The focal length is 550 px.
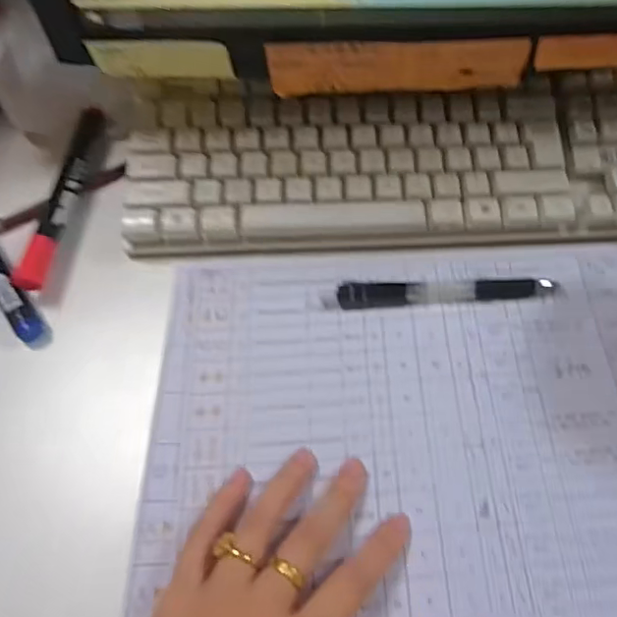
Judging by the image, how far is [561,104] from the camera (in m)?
0.352

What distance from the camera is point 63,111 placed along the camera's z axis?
15.75 inches

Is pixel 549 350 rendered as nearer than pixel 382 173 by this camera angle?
Yes

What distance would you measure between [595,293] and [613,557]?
151 mm

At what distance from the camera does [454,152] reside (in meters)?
0.350

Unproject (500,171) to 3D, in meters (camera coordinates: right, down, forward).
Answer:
(0.125, -0.089, 0.344)

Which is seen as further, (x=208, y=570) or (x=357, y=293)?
(x=357, y=293)

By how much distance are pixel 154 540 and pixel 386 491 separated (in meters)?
0.116

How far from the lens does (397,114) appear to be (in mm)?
359

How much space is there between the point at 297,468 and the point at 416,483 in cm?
6.2

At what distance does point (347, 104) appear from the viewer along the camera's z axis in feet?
1.191

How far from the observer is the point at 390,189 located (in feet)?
1.140

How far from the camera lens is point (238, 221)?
0.348m

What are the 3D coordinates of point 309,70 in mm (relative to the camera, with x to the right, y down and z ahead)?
(1, -142, 324)

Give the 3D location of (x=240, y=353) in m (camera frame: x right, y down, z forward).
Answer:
(-0.038, 0.025, 0.331)

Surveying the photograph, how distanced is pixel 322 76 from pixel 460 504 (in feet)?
0.832

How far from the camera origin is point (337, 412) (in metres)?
0.310

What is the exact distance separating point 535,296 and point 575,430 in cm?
8.5

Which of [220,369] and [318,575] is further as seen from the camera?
[220,369]

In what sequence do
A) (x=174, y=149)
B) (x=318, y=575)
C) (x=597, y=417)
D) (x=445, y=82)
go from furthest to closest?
(x=174, y=149) → (x=445, y=82) → (x=597, y=417) → (x=318, y=575)

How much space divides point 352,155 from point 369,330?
11.6cm

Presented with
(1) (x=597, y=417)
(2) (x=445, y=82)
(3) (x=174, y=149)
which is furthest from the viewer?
(3) (x=174, y=149)

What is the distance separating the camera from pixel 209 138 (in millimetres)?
365
